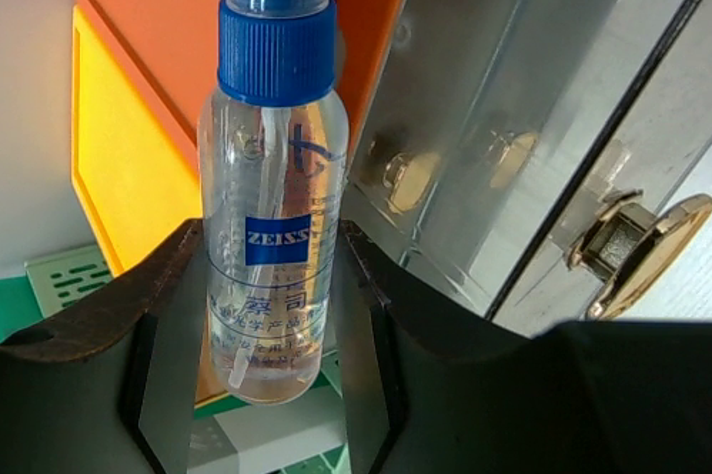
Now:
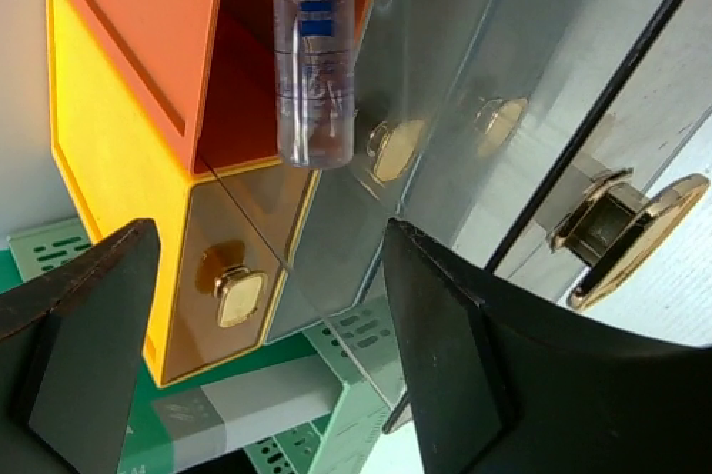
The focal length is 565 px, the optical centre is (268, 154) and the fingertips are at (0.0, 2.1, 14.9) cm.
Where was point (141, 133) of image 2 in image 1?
[166, 162]
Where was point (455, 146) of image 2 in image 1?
[470, 176]
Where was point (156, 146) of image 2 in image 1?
[180, 174]
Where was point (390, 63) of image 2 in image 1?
[407, 96]
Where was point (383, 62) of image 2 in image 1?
[400, 95]
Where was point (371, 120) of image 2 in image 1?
[389, 149]
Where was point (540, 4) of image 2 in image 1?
[549, 42]
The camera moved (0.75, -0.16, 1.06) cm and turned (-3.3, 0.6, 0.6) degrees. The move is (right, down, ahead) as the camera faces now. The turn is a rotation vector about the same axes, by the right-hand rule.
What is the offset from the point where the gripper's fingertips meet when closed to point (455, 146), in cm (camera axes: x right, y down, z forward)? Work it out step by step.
In image 1: (470, 176)
Lens distortion: small
Without the rotation = (470, 176) rotated by (3.3, -0.6, -0.6) degrees = (463, 141)
Shift in x = 463 - 455 = 8 px, too small to triangulate
Depth by eye ≈ 32.9 cm
Right of the camera = (x - centre x) · depth / focal length = (455 - 268) · 32.9 / 565 = 10.9 cm
Down from the camera = (y - centre y) · depth / focal length = (146 - 154) · 32.9 / 565 = -0.5 cm
Offset = (right, down, depth) - fingertips = (10.9, -0.5, 32.9) - (0.0, 2.1, 14.9) = (10.9, -2.6, 18.0) cm
Would closing now pinch that exact spot? no
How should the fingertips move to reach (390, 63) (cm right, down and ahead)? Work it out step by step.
In image 1: (407, 96)
Lens distortion: small
Without the rotation = (407, 96) rotated by (3.3, -0.6, -0.6) degrees = (401, 62)
Shift in x = 401 - 390 = 11 px
Pixels from centre = 401 - 268 = 133 px
Depth = (focal length · move right - pixels from centre · move ahead) / shift = (565 · 0.75 - 133 · 1.06) / 11 = (423.75 - 140.98) / 11 = 282.77 / 11 = 25.7 cm
Right of the camera = (x - centre x) · depth / focal length = (390 - 268) · 25.7 / 565 = 5.5 cm
Down from the camera = (y - centre y) · depth / focal length = (63 - 154) · 25.7 / 565 = -4.1 cm
Offset = (right, down, depth) - fingertips = (5.5, -4.1, 25.7) - (0.0, 2.1, 14.9) = (5.5, -6.2, 10.8) cm
Would closing now pinch that exact spot? no
